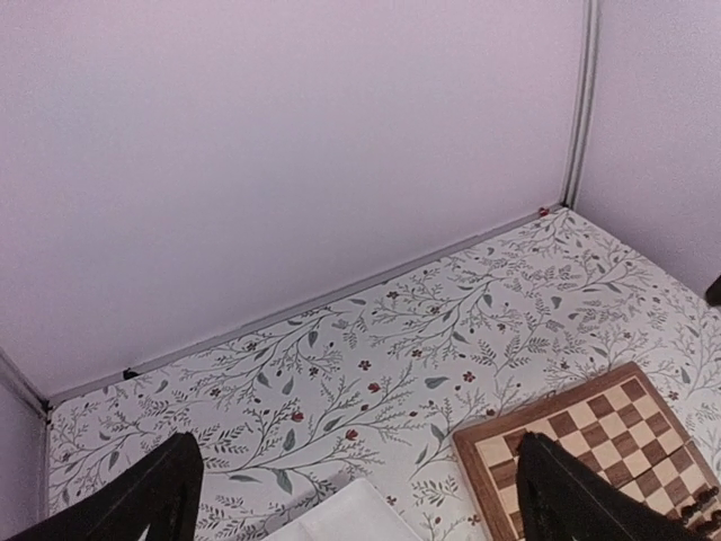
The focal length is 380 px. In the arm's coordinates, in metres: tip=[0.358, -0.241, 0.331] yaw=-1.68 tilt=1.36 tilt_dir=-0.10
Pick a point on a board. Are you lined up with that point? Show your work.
Board: pixel (612, 422)
Where the gripper would land, going straight down: below the image
Gap right in the image ≈ 0.288 m
Gap up in the image ≈ 0.134 m
Image right, in the arm's axes = (cos(yaw), sin(yaw)) = (cos(-1.68), sin(-1.68)) = (-0.109, -0.994)
Image up, in the arm's axes = (-sin(yaw), cos(yaw)) = (0.994, -0.109)
Move = gap right × image right + gap up × image up = 0.288 × (-0.109, -0.994) + 0.134 × (0.994, -0.109) = (0.102, -0.301) m
New position = tip + move = (0.358, -0.241) + (0.102, -0.301) = (0.460, -0.542) m
Distance to move = √(0.102² + (-0.301)²) = 0.318 m
Lined up (within 0.02 m)? 0.318 ≥ 0.02, so no
